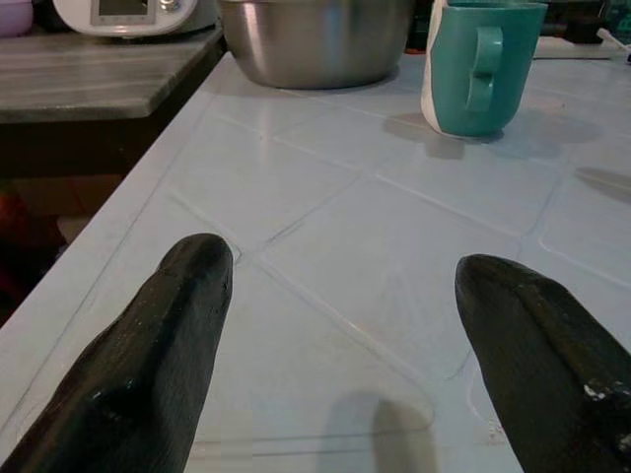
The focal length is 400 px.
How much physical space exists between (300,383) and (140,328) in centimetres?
8.8

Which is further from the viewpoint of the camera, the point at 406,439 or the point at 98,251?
the point at 98,251

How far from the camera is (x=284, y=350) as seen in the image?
0.505 ft

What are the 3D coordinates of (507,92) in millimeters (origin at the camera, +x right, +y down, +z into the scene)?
(136, -104, 289)

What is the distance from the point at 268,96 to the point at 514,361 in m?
0.42

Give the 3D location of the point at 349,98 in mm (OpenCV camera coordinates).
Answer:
(32, -149, 434)

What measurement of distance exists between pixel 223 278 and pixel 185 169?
218mm

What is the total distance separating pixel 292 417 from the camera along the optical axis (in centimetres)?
13.1

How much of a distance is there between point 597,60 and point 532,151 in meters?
0.42

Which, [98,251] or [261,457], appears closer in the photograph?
[261,457]

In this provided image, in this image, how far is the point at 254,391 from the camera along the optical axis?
13.9 cm

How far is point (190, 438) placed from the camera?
3.03 inches

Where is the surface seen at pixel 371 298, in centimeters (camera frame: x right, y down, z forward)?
(2.3, 2.8, 17.8)

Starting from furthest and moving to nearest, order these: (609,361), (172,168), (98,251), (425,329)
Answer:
(172,168) > (98,251) > (425,329) > (609,361)

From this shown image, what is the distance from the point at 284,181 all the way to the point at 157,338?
214 mm

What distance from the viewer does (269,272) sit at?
192mm

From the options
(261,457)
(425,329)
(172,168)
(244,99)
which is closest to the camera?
(261,457)

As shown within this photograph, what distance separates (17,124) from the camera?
436 mm

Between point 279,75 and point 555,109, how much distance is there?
0.29m

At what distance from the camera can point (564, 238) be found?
21.4 cm

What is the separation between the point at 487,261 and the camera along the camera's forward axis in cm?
9.3

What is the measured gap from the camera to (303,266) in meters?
0.20

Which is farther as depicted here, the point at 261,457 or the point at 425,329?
the point at 425,329
